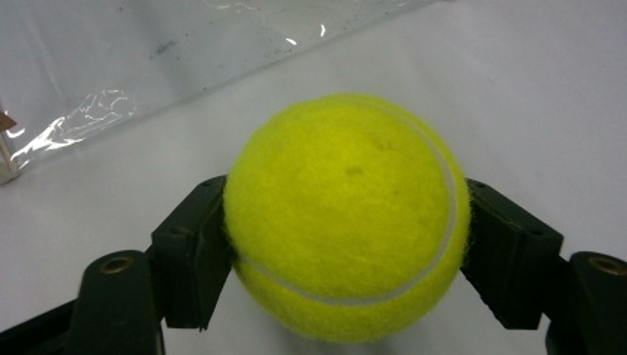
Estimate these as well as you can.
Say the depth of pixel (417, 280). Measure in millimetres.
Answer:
roughly 69 mm
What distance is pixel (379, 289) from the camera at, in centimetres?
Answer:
roughly 7 cm
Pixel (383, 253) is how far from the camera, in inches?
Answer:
roughly 3 in
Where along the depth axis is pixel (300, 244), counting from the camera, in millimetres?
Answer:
roughly 71 mm
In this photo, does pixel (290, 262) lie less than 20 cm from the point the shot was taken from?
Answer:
yes
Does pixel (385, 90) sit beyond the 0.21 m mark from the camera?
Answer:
no
